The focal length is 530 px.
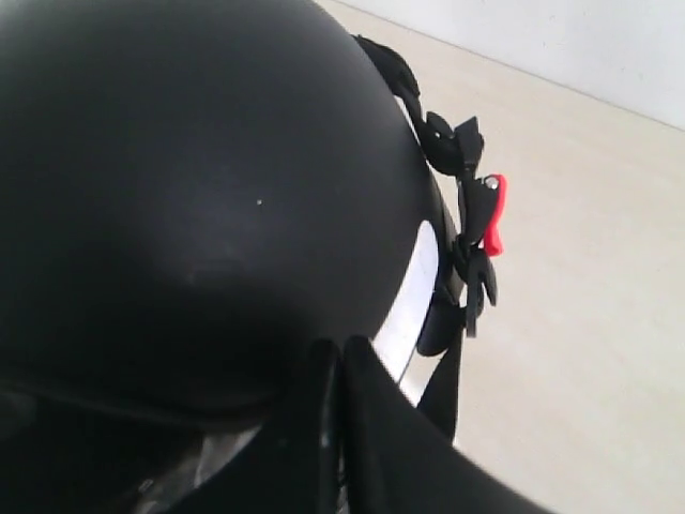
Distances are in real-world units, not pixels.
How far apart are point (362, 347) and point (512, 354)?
0.364m

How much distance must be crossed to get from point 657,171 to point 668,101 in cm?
7.0

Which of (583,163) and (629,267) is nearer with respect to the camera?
(629,267)

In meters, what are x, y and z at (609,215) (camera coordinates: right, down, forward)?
(0.247, -0.017, 0.489)

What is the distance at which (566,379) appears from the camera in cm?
41.3

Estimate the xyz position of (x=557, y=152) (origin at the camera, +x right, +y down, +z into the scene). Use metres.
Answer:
(0.225, -0.086, 0.555)

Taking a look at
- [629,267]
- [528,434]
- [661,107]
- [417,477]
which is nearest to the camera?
[417,477]

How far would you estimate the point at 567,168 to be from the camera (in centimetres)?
53.7

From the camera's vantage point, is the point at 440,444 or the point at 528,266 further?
the point at 528,266

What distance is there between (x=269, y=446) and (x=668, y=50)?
53.2 centimetres

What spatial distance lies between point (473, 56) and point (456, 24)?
47mm

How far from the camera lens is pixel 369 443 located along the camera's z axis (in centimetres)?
7.5

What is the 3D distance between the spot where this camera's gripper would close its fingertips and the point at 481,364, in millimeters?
350

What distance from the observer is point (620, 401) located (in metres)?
0.392

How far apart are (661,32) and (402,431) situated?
0.514 m

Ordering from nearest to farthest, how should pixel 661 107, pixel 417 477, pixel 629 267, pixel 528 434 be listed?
pixel 417 477, pixel 528 434, pixel 629 267, pixel 661 107

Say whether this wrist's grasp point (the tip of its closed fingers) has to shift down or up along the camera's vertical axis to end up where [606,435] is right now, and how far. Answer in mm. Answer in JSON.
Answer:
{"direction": "down", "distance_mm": 112}

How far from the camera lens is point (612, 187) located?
0.507m

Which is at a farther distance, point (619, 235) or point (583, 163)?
point (583, 163)

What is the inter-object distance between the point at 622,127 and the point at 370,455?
0.570 m

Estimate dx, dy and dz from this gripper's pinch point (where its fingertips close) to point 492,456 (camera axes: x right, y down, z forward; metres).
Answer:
(0.113, 0.133, 0.275)

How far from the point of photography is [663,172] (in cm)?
49.9

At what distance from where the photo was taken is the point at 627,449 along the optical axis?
1.219ft

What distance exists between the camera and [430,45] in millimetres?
744

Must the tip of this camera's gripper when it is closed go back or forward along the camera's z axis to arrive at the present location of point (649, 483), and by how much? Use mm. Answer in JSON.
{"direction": "forward", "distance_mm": 235}

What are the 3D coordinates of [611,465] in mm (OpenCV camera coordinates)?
(187, 160, 369)

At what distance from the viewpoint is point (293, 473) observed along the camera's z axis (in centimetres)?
6.7
